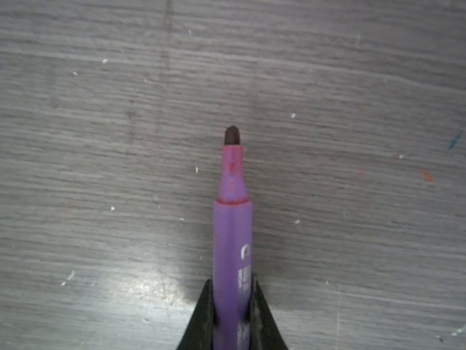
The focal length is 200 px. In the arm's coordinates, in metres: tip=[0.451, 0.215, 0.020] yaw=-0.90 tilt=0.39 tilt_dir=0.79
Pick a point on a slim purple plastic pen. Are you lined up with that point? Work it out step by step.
Slim purple plastic pen: pixel (229, 337)
Where the gripper would land: (229, 288)
Gap right in the picture ≈ 0.001 m
Gap up in the picture ≈ -0.007 m
Picture right, in the arm's axes = (cos(yaw), sin(yaw)) = (cos(-0.90), sin(-0.90)) = (0.622, -0.783)
Picture up, in the arm's axes = (-sin(yaw), cos(yaw)) = (0.783, 0.622)
Move = gap right × picture right + gap up × picture up = 0.001 × (0.622, -0.783) + (-0.007) × (0.783, 0.622) = (-0.005, -0.005) m
Target = tip + move = (0.451, 0.215) + (-0.005, -0.005) = (0.446, 0.210) m
Length of the move = √((-0.005)² + (-0.005)²) = 0.007 m
Lined up (within 0.02 m)? 0.007 < 0.02, so yes
